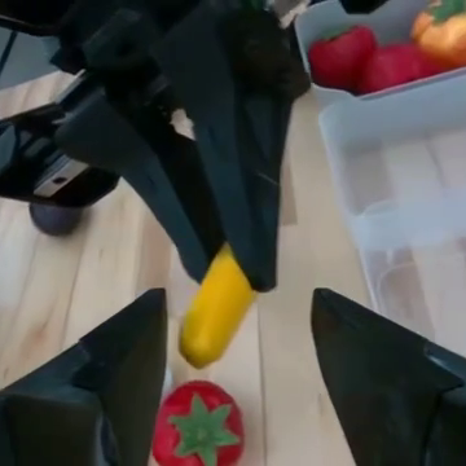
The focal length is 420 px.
[INFO] jaw alignment to the green stem at pixel [199, 425] (centimeters): 1.1 to the left; 15.2 down
[INFO] forward reach from the gripper tips to the green stem at pixel [199, 425] (centimeters): 11.7
